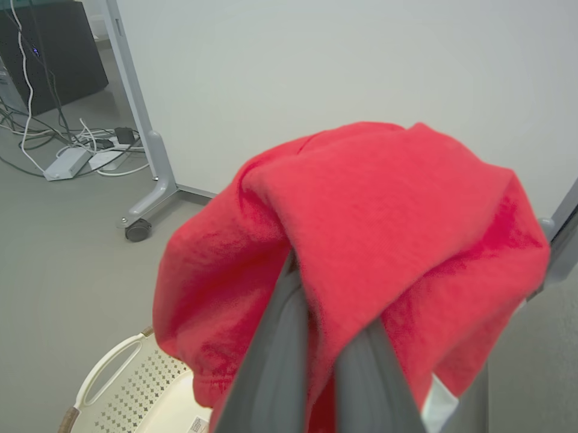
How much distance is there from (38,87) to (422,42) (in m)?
1.794

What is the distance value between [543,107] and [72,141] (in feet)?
5.095

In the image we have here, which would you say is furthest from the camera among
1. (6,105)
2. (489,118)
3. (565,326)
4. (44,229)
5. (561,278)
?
(6,105)

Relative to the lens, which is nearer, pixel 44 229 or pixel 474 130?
pixel 474 130

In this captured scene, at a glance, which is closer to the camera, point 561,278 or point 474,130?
point 474,130

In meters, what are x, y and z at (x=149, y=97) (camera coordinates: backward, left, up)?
(-0.764, 0.345, 0.296)

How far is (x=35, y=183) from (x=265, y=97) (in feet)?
3.135

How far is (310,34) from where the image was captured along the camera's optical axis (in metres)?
0.513

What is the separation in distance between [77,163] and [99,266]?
54.4 cm

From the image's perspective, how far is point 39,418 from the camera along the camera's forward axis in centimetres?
52.5

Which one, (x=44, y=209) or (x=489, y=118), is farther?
(x=44, y=209)

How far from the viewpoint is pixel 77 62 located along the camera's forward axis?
5.373 ft

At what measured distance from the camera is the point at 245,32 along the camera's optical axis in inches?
22.09

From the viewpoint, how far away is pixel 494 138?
479 millimetres

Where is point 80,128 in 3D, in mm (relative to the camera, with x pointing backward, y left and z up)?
(-1433, 956, 406)

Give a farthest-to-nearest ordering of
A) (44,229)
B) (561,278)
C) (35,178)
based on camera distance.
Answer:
(35,178)
(44,229)
(561,278)

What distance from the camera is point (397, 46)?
46.4 cm

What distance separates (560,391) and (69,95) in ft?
7.150

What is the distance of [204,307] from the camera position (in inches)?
5.31

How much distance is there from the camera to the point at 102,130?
1.380m

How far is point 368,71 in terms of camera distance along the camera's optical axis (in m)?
0.507

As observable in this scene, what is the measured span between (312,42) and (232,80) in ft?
0.652

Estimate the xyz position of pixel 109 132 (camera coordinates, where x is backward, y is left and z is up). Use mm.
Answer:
(-1297, 747, 354)
